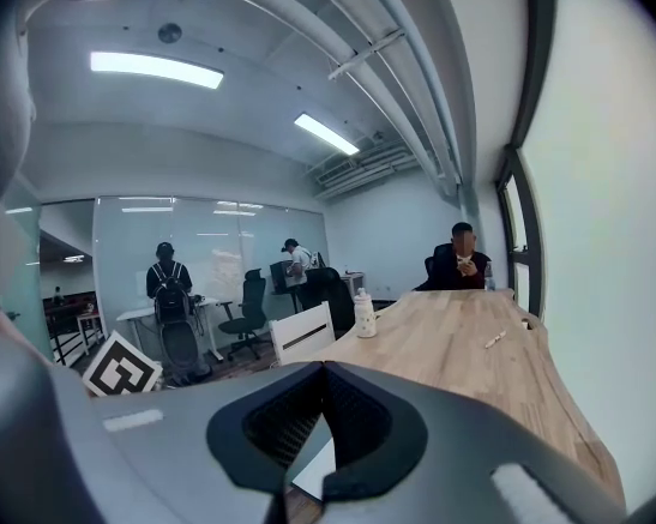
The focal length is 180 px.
### Report the point-to-point distance between the surface at (470, 192) and the seated person at (463, 264). Use centimetres. No need to be exact.
179

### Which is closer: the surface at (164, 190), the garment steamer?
No garment steamer visible.

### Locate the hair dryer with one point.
Hair dryer not found.

### is the camera less than 530 cm away from the surface at (385, 301)
(Y/N)
Y.

### Who is nearer to the camera, the surface at (401, 122) or the surface at (254, 308)?
surface at (401, 122)

